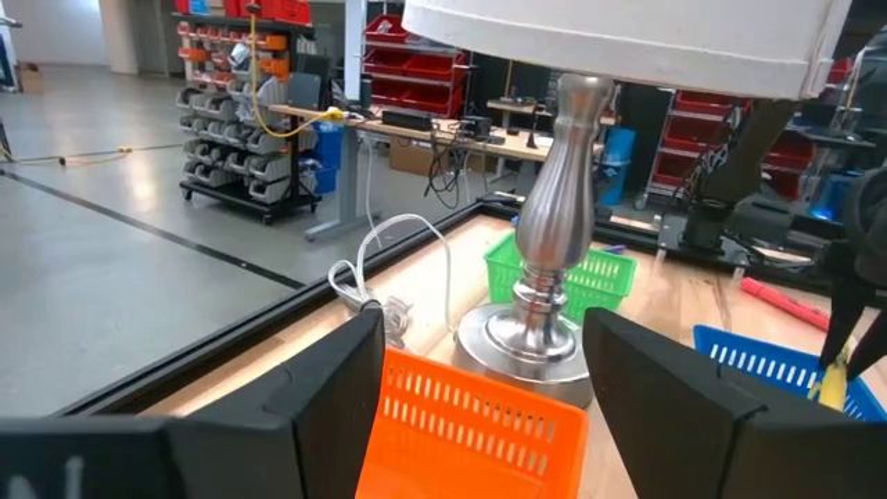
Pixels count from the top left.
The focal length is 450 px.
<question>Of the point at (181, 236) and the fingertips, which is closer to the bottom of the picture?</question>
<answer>the fingertips</answer>
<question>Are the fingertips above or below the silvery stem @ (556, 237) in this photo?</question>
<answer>below</answer>
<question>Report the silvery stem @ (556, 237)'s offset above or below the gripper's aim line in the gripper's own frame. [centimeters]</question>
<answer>down by 4.6</answer>
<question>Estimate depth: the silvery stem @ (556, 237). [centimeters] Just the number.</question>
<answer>33.1</answer>
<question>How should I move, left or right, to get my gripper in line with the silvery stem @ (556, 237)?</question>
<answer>right</answer>
